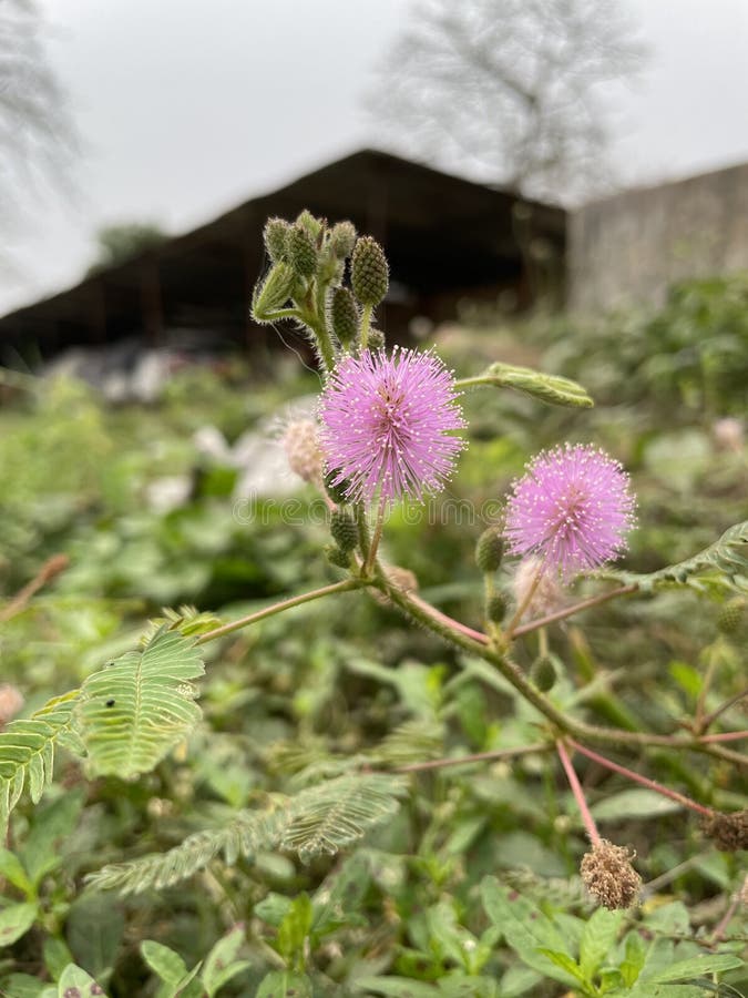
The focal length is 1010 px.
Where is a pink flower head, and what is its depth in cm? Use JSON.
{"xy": [390, 425], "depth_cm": 13.9}
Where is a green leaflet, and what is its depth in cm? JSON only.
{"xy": [270, 831], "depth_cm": 14.8}
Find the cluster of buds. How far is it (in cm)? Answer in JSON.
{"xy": [323, 283], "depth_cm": 14.6}
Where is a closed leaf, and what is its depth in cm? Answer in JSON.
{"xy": [141, 705], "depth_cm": 11.4}
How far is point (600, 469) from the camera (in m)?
0.151
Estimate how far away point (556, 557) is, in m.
0.148
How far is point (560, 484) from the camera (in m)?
0.149
